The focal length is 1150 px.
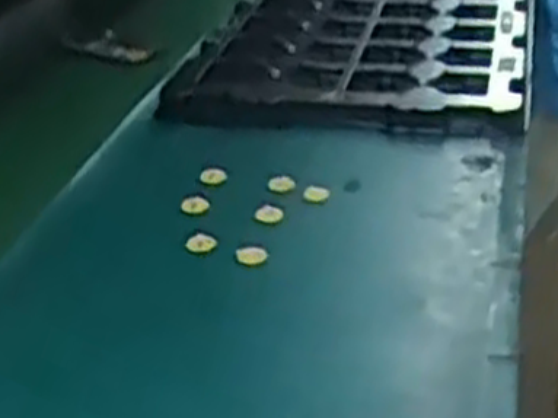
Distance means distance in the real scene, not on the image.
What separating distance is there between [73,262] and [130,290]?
47 millimetres

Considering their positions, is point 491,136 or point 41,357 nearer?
point 41,357

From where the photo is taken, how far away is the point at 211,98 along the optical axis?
43.09 inches

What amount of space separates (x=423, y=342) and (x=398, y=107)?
38.6cm

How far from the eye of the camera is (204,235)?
2.699 ft

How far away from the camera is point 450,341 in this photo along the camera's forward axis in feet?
2.30

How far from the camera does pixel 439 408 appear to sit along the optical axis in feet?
2.15

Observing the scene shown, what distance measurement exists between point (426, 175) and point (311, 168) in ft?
0.30

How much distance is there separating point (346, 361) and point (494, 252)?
0.18 m

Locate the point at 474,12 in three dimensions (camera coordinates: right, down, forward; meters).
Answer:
(0.227, -0.229, 1.329)

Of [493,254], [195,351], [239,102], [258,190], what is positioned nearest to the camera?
[195,351]

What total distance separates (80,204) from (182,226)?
75 millimetres

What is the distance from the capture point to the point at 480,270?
782 millimetres

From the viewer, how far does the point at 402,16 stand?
1.30 metres

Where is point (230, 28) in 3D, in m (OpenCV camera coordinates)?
(-0.053, -0.199, 1.268)

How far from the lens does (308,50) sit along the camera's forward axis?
3.953 feet

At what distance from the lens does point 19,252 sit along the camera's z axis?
2.638 feet

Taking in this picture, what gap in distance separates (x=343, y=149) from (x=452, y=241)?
0.525 ft

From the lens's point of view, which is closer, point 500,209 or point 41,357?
point 41,357

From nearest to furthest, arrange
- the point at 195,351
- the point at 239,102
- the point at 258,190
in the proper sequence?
the point at 195,351 → the point at 258,190 → the point at 239,102

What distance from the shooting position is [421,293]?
0.78m

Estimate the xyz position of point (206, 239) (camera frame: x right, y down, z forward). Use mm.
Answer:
(-52, 22, 818)

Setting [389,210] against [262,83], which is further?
[262,83]
